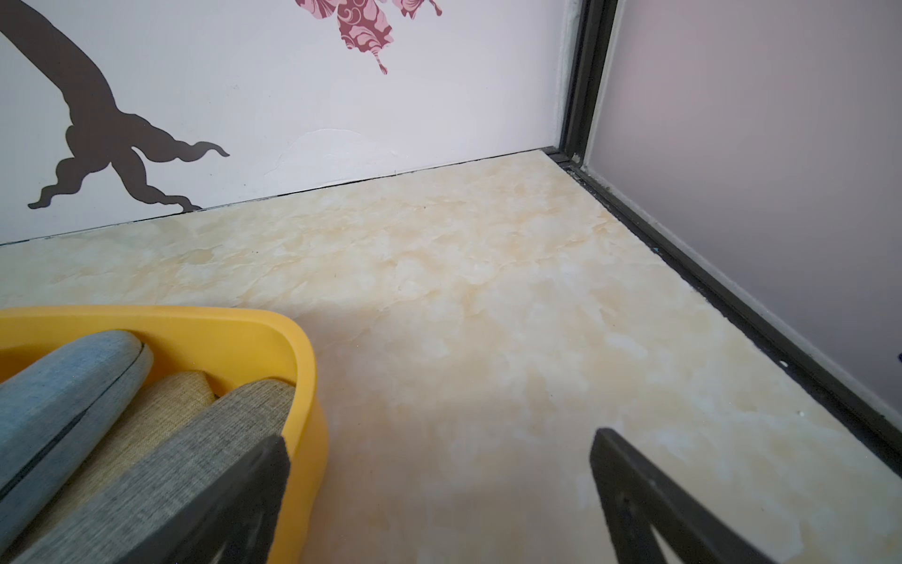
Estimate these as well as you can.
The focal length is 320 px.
### Robot, how far are your fingertips from the yellow tub seen at (245, 345), in cm? Spell it out.
fifteen centimetres

